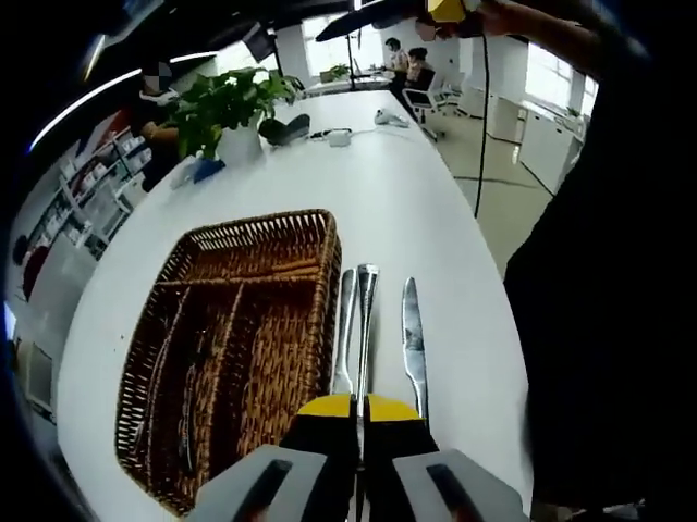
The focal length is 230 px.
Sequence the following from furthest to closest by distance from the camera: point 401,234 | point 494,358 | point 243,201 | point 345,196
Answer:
point 243,201 > point 345,196 > point 401,234 > point 494,358

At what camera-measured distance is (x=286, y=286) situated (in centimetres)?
20.9

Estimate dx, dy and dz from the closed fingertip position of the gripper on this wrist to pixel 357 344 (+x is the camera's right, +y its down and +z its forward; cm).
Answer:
(-0.1, 0.7, 8.4)

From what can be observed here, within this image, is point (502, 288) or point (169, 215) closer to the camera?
point (502, 288)

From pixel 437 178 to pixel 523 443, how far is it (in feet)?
1.349

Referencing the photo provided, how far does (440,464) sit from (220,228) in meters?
0.338

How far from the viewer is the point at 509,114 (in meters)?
2.019

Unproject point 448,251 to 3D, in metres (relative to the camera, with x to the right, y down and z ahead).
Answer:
(0.106, -0.038, 0.267)

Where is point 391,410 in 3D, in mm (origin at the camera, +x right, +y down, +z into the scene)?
(13, 54, 87)

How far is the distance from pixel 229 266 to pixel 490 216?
5.392 ft

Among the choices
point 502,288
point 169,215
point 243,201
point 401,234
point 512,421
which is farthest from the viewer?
point 169,215

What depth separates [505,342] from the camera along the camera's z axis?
0.193m

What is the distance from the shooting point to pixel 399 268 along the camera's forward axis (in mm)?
259

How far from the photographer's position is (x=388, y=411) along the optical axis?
0.086m

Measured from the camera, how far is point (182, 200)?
473mm

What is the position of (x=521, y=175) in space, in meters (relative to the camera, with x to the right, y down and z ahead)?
(1.642, -1.107, 1.763)

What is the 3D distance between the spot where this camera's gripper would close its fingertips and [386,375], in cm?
7.7

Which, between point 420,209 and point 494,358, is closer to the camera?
point 494,358

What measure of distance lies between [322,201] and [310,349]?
0.869ft

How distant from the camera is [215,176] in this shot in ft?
1.709

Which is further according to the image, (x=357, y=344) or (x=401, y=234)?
(x=401, y=234)

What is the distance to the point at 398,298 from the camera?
23.5 cm

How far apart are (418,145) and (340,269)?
41.6cm

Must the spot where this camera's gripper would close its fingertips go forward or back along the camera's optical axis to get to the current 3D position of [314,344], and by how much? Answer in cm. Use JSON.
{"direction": "forward", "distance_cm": 3.8}

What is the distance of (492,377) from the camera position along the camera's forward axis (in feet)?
0.576

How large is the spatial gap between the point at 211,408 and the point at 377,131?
2.309 feet

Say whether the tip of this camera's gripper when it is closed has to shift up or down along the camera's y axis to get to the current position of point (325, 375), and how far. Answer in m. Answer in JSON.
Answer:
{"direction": "down", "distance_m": 0.027}
